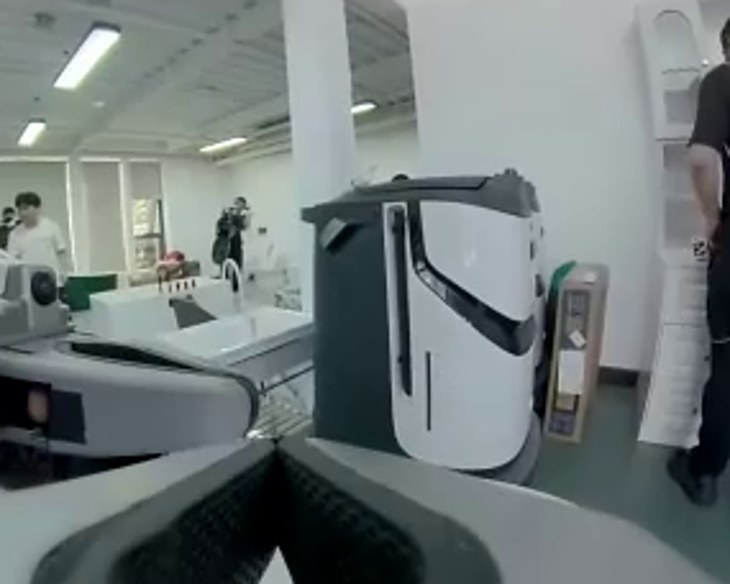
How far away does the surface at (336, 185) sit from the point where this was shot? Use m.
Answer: 1.777 metres
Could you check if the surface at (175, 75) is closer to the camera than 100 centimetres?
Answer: No
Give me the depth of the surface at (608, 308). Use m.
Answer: 2.081 metres
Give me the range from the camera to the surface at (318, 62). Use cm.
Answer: 166.5 centimetres
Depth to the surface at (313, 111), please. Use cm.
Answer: 172.1 centimetres
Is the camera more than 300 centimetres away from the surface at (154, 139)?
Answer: Yes
